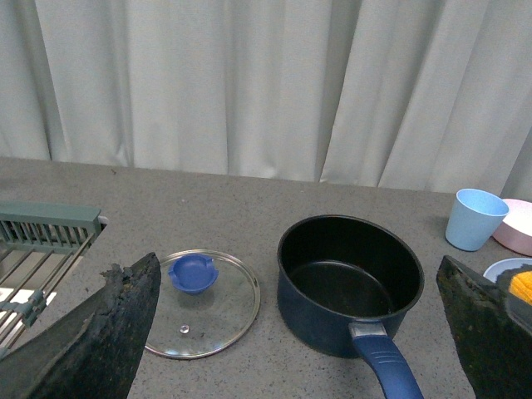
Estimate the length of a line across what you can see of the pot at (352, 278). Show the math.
Real size ≈ 15.0 cm
Edges: (278, 306), (411, 307)
Apparent size = √((411 - 278)² + (307 - 306)²) = 133 px
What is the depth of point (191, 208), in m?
0.61
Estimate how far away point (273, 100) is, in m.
0.62
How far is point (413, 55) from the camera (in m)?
0.57
